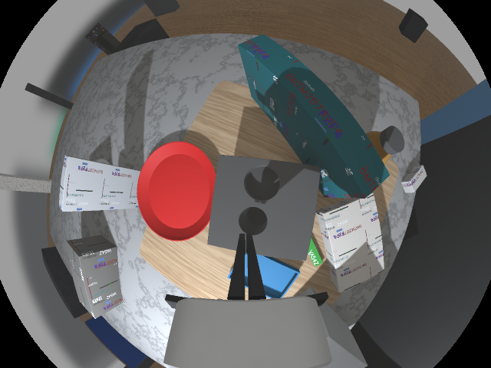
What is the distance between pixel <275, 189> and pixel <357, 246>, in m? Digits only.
0.161
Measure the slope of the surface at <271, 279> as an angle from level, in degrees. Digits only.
0
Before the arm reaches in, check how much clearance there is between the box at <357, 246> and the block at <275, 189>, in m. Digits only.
0.019
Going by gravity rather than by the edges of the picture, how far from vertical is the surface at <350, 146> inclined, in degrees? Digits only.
90
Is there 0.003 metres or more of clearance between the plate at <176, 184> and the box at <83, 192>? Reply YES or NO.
YES
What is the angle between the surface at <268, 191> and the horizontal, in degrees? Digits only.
0
